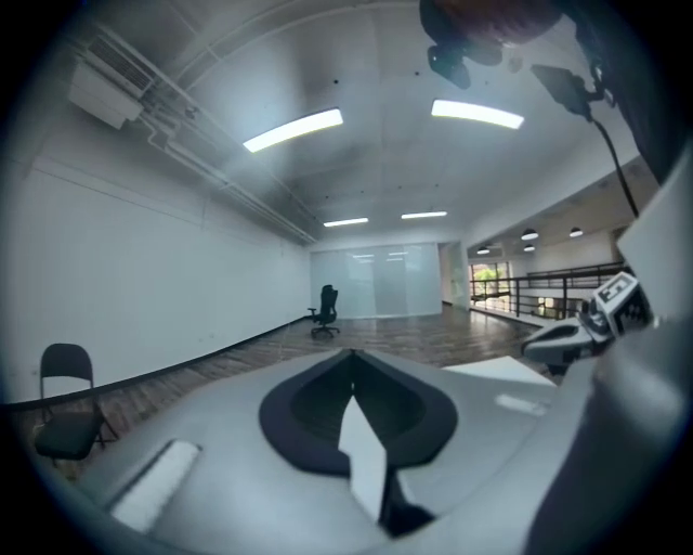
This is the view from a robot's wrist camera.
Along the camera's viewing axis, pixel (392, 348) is 241 centimeters out.
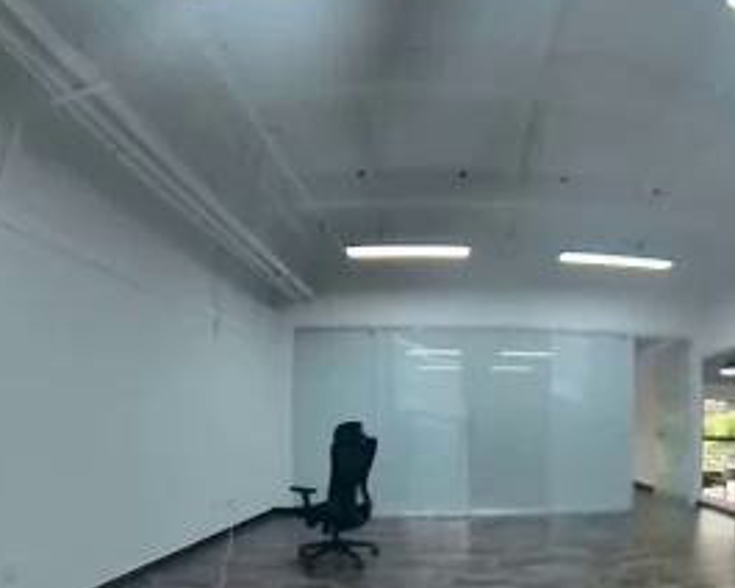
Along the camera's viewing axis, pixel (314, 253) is 532 centimeters out.
